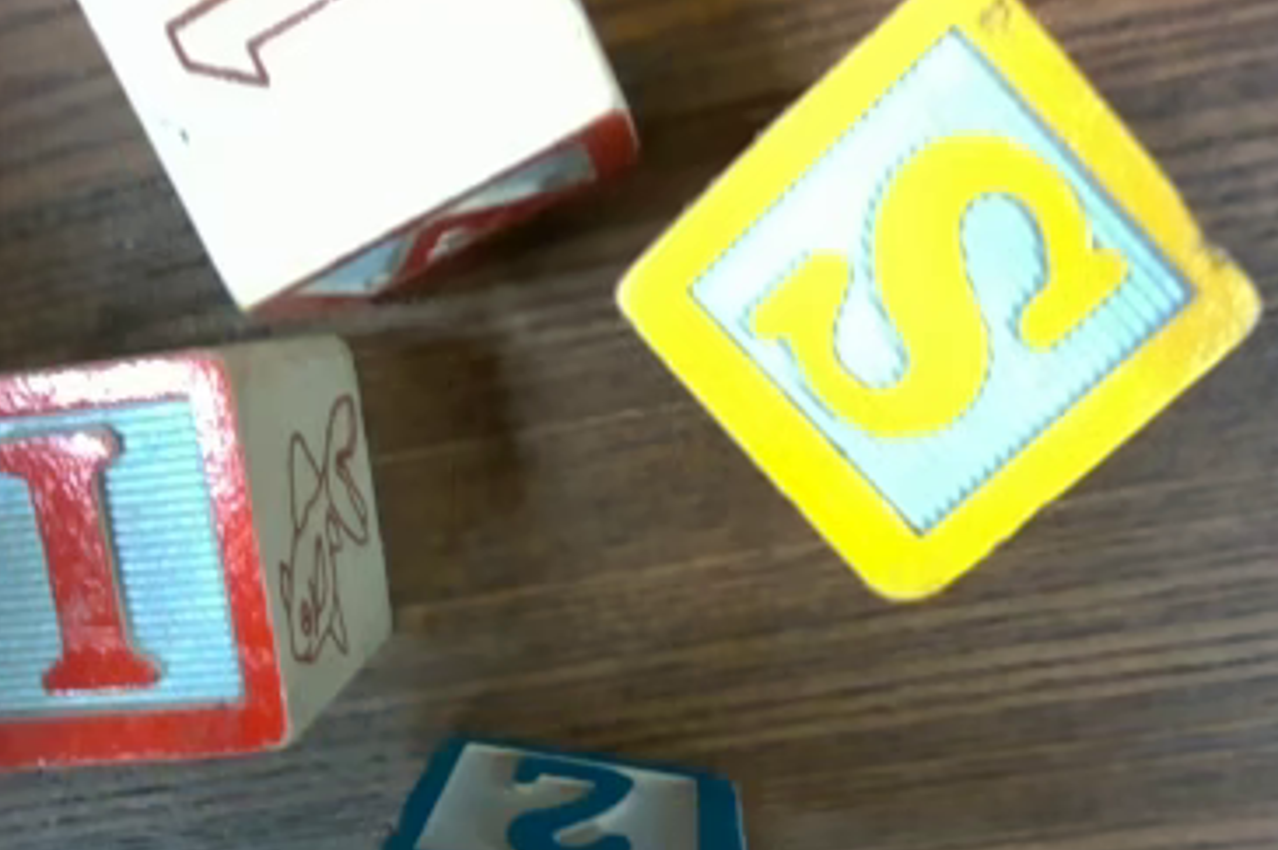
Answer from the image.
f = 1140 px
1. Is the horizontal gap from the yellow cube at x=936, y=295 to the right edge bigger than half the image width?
No.
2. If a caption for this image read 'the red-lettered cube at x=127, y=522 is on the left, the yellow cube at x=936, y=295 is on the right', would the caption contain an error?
No.
